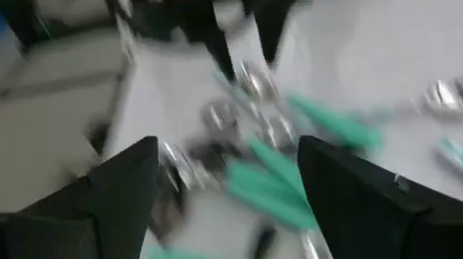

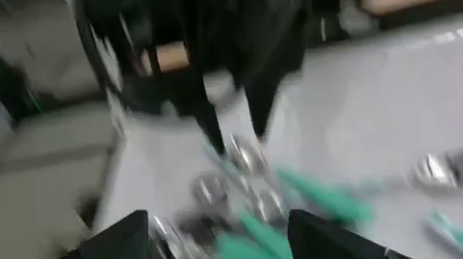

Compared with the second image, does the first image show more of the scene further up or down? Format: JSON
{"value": "down"}

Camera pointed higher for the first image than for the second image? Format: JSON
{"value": "no"}

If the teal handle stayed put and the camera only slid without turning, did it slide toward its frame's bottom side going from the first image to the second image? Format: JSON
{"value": "no"}

